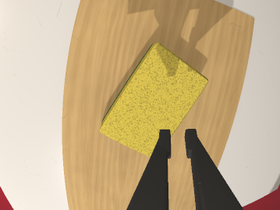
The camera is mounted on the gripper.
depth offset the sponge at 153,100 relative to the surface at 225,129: -5.1 centimeters
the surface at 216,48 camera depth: 17.8 centimeters
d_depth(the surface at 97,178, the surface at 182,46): 3.8 centimeters
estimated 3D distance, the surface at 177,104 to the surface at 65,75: 11.8 centimeters
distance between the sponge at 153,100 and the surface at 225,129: 11.9 centimeters
